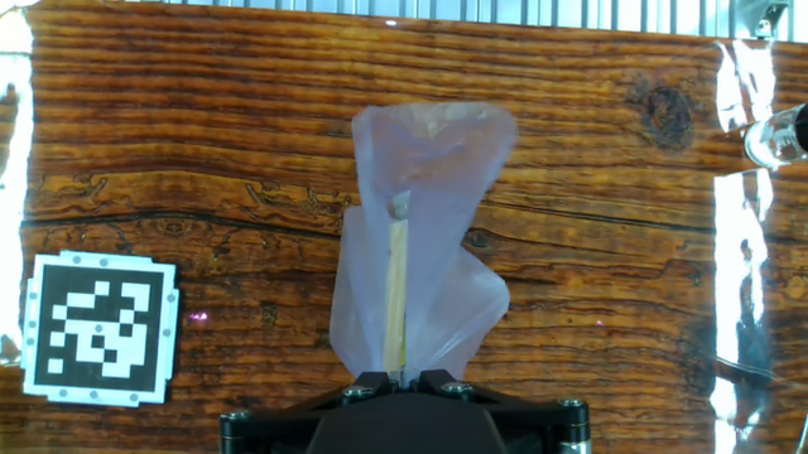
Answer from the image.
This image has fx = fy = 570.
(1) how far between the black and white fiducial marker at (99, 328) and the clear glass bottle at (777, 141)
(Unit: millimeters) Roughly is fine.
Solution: 851 millimeters
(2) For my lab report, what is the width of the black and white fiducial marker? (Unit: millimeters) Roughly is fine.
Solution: 178 millimeters
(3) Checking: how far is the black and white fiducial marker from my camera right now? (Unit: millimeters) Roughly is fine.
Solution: 695 millimeters
